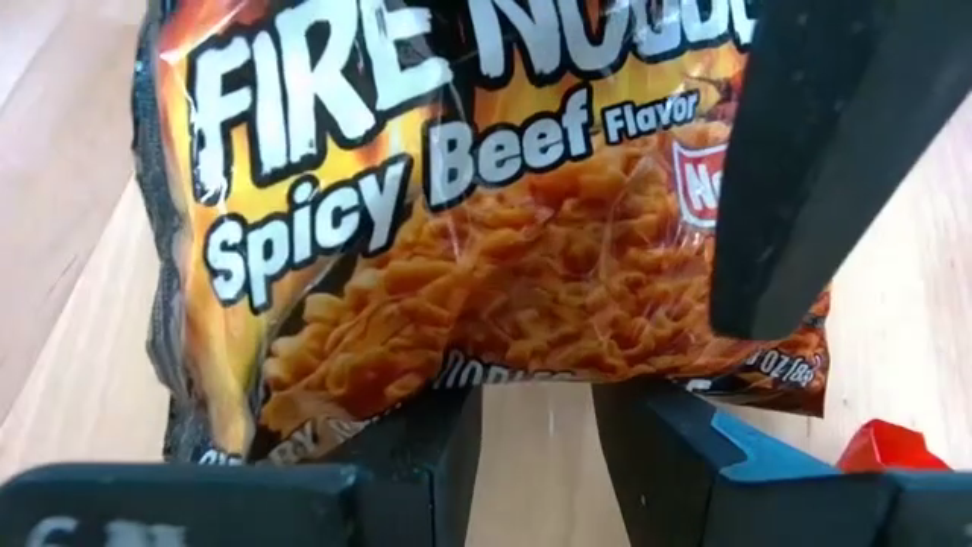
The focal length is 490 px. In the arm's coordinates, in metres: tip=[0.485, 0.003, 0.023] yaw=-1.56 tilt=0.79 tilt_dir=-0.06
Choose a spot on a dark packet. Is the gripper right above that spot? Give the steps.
Dark packet: at (486, 259)
Spot straight below the gripper: (535, 364)
Gap right in the picture ≈ -0.013 m
Gap up in the picture ≈ 0.002 m
Picture right, in the arm's axes = (cos(yaw), sin(yaw)) = (cos(-1.56), sin(-1.56)) = (0.011, -1.000)
Picture up, in the arm's axes = (-sin(yaw), cos(yaw)) = (1.000, 0.011)
Move = gap right * picture right + gap up * picture up = -0.013 * (0.011, -1.000) + 0.002 * (1.000, 0.011) = (0.002, 0.013) m
New position = tip + move = (0.485, 0.003) + (0.002, 0.013) = (0.487, 0.016) m
Length of the move = sqrt(0.002^2 + 0.013^2) = 0.013 m
Lined up (within 0.02 m)? 0.013 < 0.02, so yes
